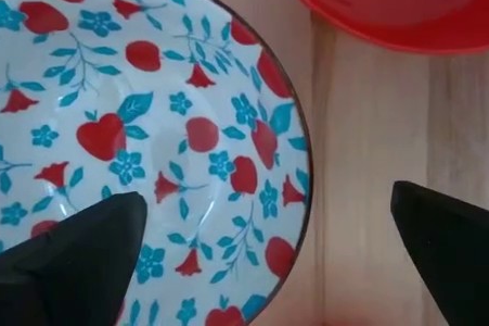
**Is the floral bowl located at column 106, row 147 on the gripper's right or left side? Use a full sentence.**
Relative to my fingers, the floral bowl is on my left.

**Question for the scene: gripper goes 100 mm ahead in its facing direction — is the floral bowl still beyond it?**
no

